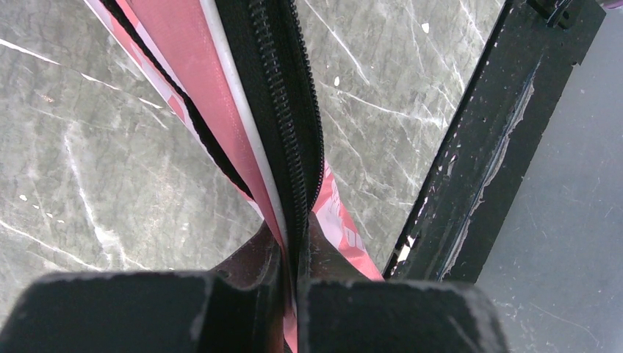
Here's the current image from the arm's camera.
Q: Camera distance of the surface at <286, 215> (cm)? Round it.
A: 9 centimeters
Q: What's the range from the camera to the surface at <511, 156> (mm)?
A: 363 millimeters
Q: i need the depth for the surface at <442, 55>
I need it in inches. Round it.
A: 12 inches
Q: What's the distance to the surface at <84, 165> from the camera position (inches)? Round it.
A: 9 inches
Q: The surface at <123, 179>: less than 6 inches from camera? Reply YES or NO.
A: NO
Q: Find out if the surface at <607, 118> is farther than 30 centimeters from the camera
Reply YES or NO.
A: YES
